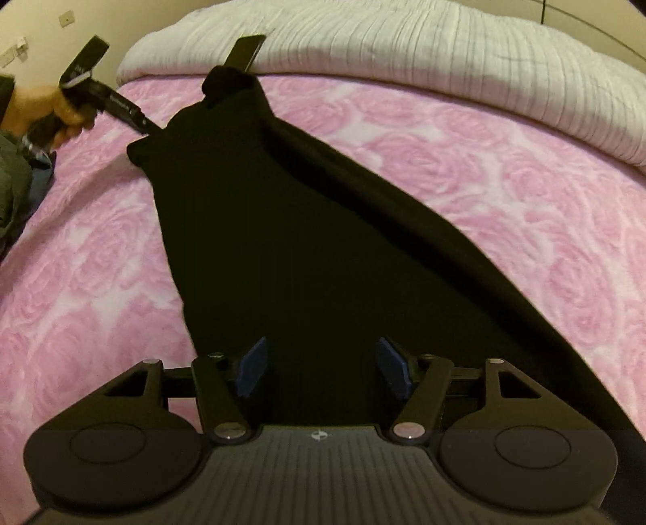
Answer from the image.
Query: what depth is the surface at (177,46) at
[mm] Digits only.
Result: 560
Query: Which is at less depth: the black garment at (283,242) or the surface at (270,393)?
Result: surface at (270,393)
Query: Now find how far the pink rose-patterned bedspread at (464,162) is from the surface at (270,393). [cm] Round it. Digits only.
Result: 29
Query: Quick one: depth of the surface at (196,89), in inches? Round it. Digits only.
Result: 20
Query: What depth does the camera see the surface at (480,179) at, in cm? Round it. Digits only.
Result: 26
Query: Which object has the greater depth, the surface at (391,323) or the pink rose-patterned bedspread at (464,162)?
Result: pink rose-patterned bedspread at (464,162)
